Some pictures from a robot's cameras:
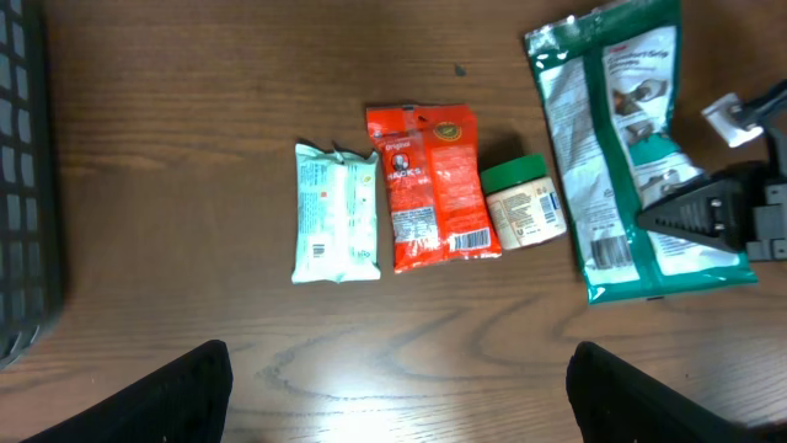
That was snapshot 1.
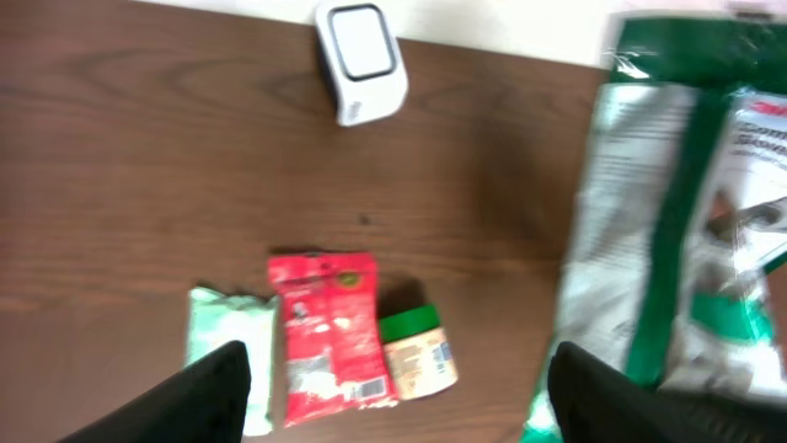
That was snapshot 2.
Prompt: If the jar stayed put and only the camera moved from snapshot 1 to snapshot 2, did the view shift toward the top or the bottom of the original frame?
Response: the top

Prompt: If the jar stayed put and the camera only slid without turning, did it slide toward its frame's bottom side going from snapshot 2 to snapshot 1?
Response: yes

